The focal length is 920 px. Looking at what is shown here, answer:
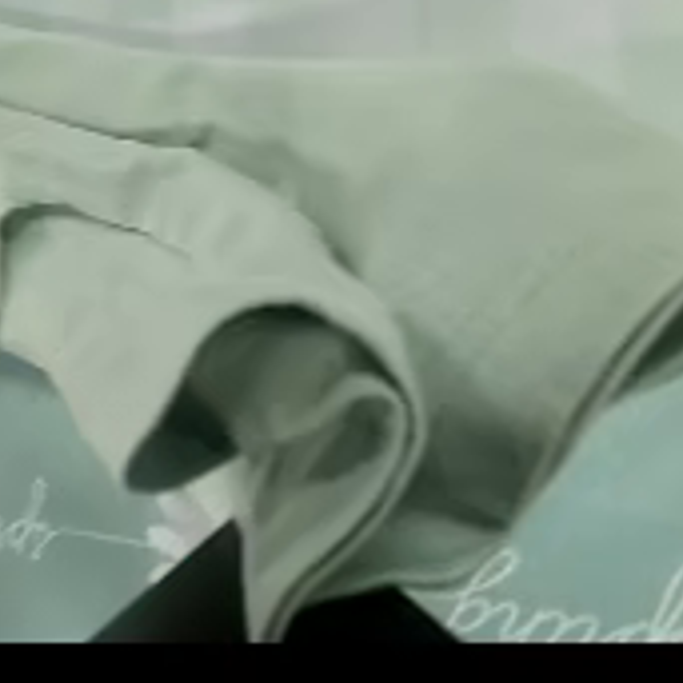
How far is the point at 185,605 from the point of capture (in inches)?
5.54

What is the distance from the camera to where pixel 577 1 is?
1.153ft

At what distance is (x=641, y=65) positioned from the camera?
13.49 inches

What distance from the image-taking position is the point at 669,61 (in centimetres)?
34.0

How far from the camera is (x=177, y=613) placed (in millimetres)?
138

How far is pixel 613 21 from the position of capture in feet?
1.137
